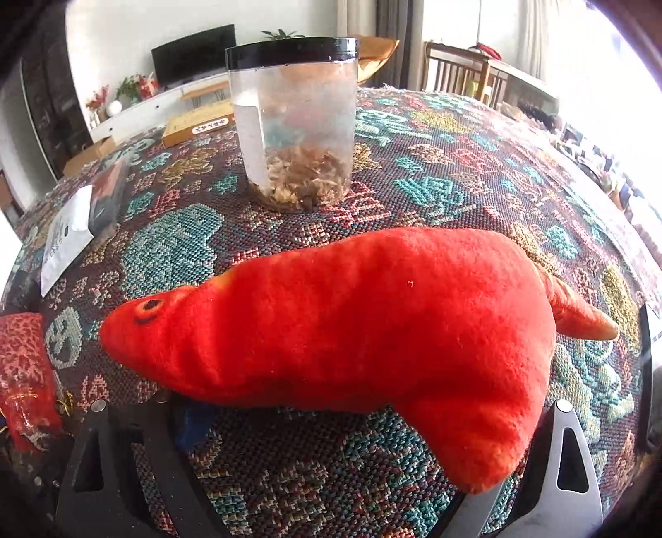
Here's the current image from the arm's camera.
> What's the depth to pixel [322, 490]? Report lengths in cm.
7.9
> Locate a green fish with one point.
not in the image
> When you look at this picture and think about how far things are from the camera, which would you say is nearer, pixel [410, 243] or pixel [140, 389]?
pixel [410, 243]
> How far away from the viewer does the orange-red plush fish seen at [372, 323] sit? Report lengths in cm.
5.8
